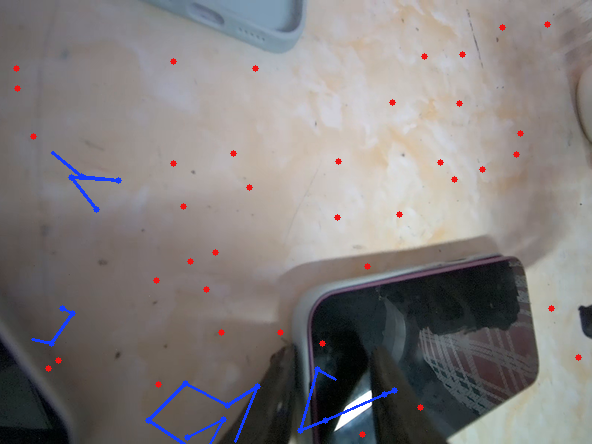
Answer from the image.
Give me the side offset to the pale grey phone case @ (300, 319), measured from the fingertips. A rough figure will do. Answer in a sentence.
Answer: Seen from the wrist camera, the pale grey phone case @ (300, 319) is offset from the fingertips by 1 centimeter left.
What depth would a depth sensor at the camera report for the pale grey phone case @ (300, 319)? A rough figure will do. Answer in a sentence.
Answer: The scene depth at the pale grey phone case @ (300, 319) is 9 centimeters.
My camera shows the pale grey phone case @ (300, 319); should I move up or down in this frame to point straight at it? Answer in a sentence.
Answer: For pointing at the pale grey phone case @ (300, 319), the required shift in the wrist image is up.
